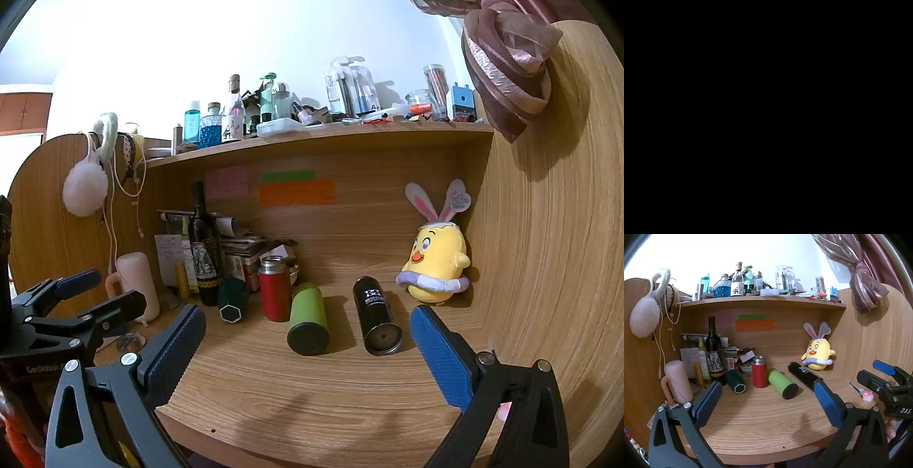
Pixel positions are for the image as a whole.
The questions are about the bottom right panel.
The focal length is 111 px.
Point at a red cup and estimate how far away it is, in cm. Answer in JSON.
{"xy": [759, 372], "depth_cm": 41.7}
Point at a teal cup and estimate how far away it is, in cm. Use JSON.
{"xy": [735, 381], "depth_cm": 39.0}
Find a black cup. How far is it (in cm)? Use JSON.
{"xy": [803, 374], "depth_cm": 43.8}
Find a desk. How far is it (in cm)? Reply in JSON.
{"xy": [761, 415], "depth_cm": 29.0}
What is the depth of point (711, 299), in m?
0.32
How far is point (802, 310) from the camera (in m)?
0.60
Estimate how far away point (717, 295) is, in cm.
35.0
